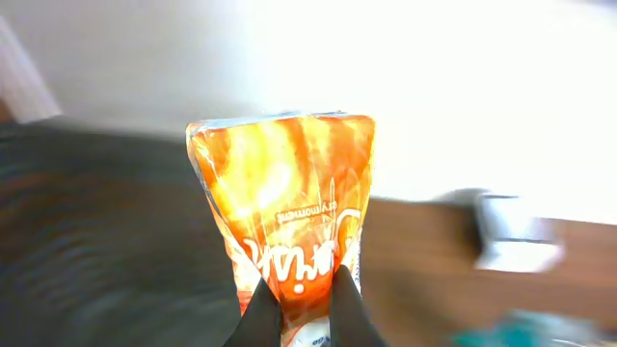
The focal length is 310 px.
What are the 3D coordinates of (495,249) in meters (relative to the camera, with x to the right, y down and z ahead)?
(0.318, 0.129, 0.532)

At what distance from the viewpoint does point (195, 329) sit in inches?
16.53

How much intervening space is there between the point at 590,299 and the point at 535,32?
49.3cm

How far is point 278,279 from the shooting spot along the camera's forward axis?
79mm

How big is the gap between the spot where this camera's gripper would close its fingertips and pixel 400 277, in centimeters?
47.6

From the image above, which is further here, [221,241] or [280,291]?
[221,241]

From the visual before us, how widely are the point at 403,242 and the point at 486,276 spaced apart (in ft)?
0.51

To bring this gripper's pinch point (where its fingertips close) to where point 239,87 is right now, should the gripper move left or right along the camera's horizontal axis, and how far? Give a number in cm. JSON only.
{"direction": "left", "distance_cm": 9.9}

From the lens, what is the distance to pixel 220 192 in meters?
0.07

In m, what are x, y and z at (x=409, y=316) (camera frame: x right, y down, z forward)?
(0.154, 0.220, 0.481)

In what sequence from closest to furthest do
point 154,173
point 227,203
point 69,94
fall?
point 227,203
point 69,94
point 154,173

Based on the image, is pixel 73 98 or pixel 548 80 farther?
pixel 73 98

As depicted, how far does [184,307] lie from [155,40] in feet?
1.19

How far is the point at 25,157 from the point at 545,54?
0.85 meters

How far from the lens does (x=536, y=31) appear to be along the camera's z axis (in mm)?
394

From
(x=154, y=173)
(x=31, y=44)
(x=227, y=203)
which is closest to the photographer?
(x=227, y=203)

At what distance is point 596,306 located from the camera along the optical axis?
55.5cm

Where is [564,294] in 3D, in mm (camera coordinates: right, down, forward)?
(460, 217, 558)

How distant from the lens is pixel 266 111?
47.8 cm

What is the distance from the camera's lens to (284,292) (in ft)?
0.26

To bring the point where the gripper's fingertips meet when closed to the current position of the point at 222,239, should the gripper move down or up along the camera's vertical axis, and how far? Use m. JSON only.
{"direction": "down", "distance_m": 0.075}

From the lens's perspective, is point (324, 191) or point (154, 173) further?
point (154, 173)

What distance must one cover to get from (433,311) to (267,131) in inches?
20.34

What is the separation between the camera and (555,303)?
54.3cm

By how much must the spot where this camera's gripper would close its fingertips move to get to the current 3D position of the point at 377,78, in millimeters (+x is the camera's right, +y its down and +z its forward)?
(97, -168, 346)

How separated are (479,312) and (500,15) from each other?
17.36 inches

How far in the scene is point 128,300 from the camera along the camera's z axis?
431mm
